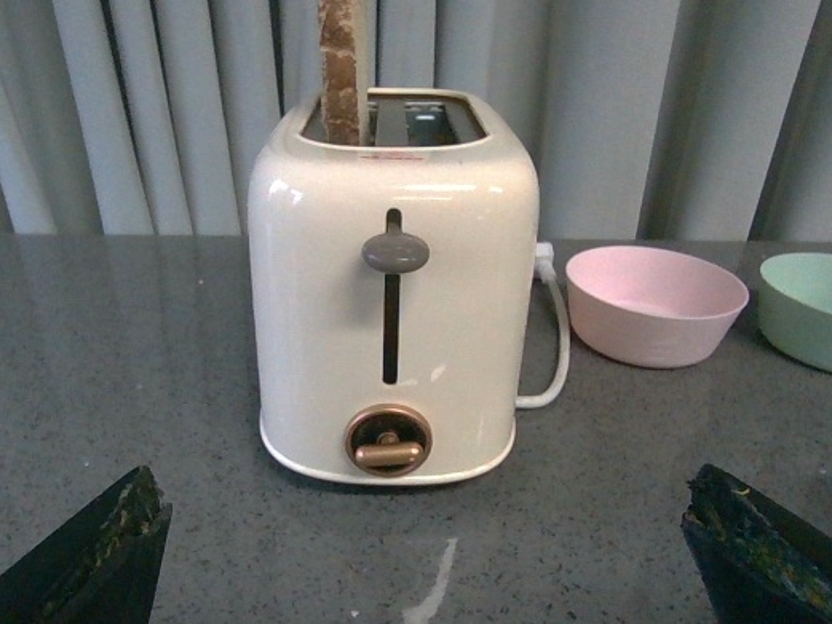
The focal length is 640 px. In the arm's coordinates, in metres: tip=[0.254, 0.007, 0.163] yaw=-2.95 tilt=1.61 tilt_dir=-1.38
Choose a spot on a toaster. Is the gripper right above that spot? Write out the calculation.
Toaster: at (392, 248)
Spot straight below the gripper: below the image
Error right in the image ≈ 0.004 m
Error up in the image ≈ 0.133 m
Image right, in the arm's axes = (cos(yaw), sin(yaw)) = (cos(-2.95), sin(-2.95)) = (-0.982, -0.190)
Image up, in the arm's axes = (-sin(yaw), cos(yaw)) = (0.190, -0.982)
Move = error right × image right + error up × image up = 0.004 × (-0.982, -0.190) + 0.133 × (0.190, -0.982) = (0.021, -0.131) m
Target = tip + move = (0.254, 0.007) + (0.021, -0.131) = (0.275, -0.124) m
Distance to move = √(0.021² + (-0.131)²) = 0.133 m
Lined up (within 0.02 m)? 0.133 ≥ 0.02, so no
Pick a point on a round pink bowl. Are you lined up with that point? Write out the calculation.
Round pink bowl: at (650, 324)
Spot straight below the gripper: below the image
Error right in the image ≈ 0.176 m
Error up in the image ≈ 0.270 m
Image right, in the arm's axes = (cos(yaw), sin(yaw)) = (cos(-2.95), sin(-2.95)) = (-0.982, -0.190)
Image up, in the arm's axes = (-sin(yaw), cos(yaw)) = (0.190, -0.982)
Move = error right × image right + error up × image up = 0.176 × (-0.982, -0.190) + 0.270 × (0.190, -0.982) = (-0.122, -0.299) m
Target = tip + move = (0.254, 0.007) + (-0.122, -0.299) = (0.132, -0.292) m
Distance to move = √((-0.122)² + (-0.299)²) = 0.323 m
Lined up (within 0.02 m)? 0.323 ≥ 0.02, so no
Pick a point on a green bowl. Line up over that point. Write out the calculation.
Green bowl: at (821, 327)
Spot straight below the gripper: below the image
Error right in the image ≈ 0.287 m
Error up in the image ≈ 0.274 m
Image right, in the arm's axes = (cos(yaw), sin(yaw)) = (cos(-2.95), sin(-2.95)) = (-0.982, -0.190)
Image up, in the arm's axes = (-sin(yaw), cos(yaw)) = (0.190, -0.982)
Move = error right × image right + error up × image up = 0.287 × (-0.982, -0.190) + 0.274 × (0.190, -0.982) = (-0.230, -0.324) m
Target = tip + move = (0.254, 0.007) + (-0.230, -0.324) = (0.024, -0.317) m
Distance to move = √((-0.230)² + (-0.324)²) = 0.397 m
Lined up already (within 0.02 m)? 0.397 ≥ 0.02, so no
